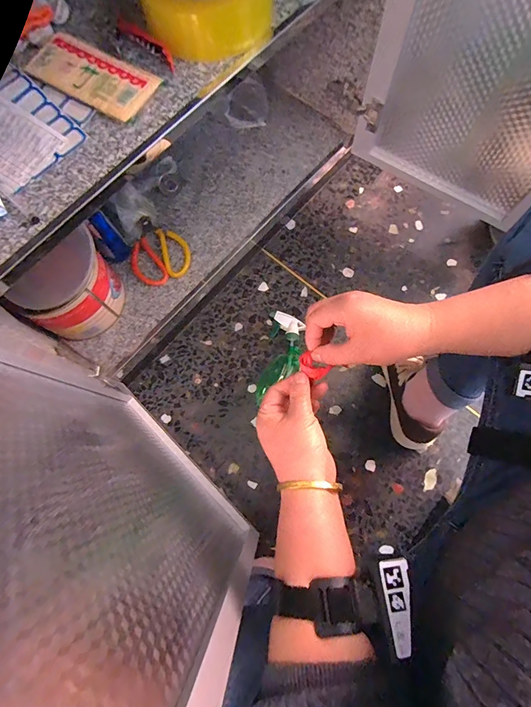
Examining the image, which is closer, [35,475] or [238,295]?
[35,475]

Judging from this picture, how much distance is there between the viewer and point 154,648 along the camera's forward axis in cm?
20.4

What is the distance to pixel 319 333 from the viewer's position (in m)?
0.361

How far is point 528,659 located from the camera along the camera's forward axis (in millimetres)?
161

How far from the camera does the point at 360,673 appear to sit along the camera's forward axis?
245mm

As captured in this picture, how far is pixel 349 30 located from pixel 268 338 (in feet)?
1.718

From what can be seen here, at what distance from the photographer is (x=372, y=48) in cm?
56.9

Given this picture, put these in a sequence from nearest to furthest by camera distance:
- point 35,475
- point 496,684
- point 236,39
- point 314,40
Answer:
point 496,684 → point 35,475 → point 236,39 → point 314,40

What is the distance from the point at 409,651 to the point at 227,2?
622mm

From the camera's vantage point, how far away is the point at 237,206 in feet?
2.264

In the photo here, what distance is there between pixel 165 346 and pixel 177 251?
200 millimetres

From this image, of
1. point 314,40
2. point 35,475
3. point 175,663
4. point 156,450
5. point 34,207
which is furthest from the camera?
point 314,40

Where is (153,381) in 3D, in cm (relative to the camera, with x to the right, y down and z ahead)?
(-22.7, 5.7, 73.8)

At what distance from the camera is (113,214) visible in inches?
24.36

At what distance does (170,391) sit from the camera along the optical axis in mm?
734

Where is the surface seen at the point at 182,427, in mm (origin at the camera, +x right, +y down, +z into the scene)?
(-161, 143, 710)

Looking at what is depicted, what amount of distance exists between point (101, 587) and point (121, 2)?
569mm

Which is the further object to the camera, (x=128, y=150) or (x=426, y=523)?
(x=426, y=523)

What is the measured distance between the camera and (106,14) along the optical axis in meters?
0.412

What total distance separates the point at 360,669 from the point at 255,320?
60.1 centimetres

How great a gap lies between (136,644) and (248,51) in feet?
1.790

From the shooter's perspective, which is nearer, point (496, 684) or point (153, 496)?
point (496, 684)

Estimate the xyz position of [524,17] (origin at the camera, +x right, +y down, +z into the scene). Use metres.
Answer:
(0.315, -0.410, 0.446)
